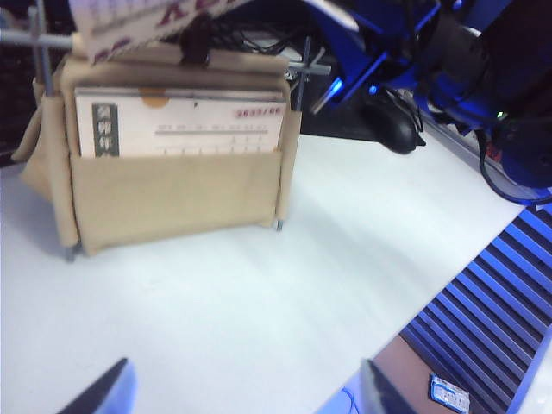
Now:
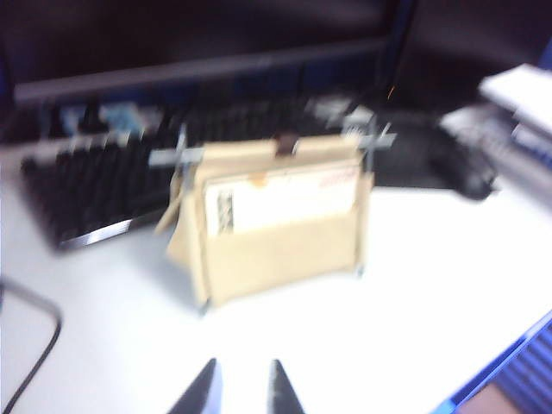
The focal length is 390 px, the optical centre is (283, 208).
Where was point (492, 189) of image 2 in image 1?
[418, 144]
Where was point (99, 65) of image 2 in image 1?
out of view
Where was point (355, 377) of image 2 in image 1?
[277, 340]
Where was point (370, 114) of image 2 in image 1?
[299, 57]
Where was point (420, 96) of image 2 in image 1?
hidden
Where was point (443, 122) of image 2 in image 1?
hidden
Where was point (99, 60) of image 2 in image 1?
out of view
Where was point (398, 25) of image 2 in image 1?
out of view
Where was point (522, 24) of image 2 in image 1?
out of view
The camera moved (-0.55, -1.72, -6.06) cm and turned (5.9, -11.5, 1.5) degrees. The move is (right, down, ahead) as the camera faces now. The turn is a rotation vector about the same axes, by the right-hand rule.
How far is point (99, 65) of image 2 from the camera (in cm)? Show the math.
Match in image 1: out of view, so can't triangulate
Estimated depth: about 40.6 cm
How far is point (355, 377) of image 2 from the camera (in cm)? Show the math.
Match in image 1: (277, 340)
Lens distortion: small
With the camera's turn undone = (277, 340) rotated by (-5.9, 11.5, -1.5) degrees = (362, 389)
Parallax in y = 389 - 377 = 12 px
Pixels from centre = 389 - 208 = 181 px
Depth = (focal length * move down - pixels from centre * move ahead) / parallax = (390 * (-1.72) - 181 * (-6.06)) / 12 = (-670.8 - (-1096.86)) / 12 = 426.06 / 12 = 35.5 cm
